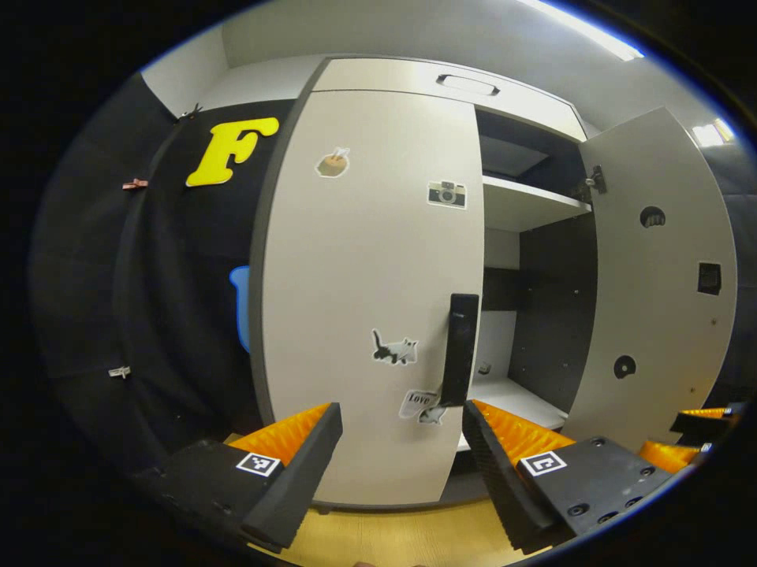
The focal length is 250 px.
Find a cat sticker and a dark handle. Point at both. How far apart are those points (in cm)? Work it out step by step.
Cat sticker: pixel (395, 353), depth ≈ 27.8 cm
Dark handle: pixel (461, 329), depth ≈ 25.2 cm
Offset in the image plane ≈ 7.8 cm
Depth offset = 27.8 - 25.2 = 2.6 cm
Total distance = √(offset in the image plane² + depth offset²) = √(7.8² + 2.6²) = 8.2 cm
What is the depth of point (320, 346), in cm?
26.7
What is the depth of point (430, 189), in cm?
27.9
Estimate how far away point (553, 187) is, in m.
0.430
